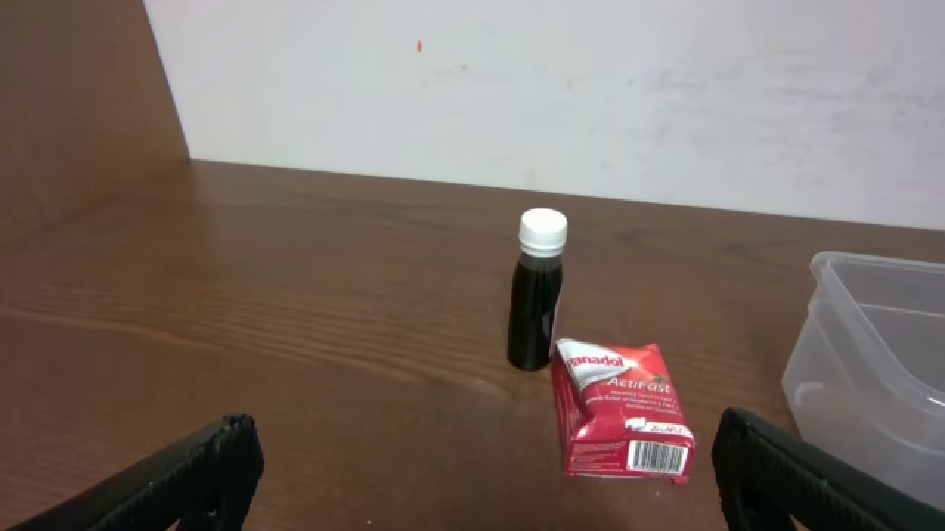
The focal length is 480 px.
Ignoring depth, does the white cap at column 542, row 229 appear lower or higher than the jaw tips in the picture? higher
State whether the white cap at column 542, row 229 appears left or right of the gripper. right
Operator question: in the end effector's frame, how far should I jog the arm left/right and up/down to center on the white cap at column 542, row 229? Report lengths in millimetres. right by 41, down by 38
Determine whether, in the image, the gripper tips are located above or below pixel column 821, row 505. above
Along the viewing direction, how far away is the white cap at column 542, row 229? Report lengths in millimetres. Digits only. 297
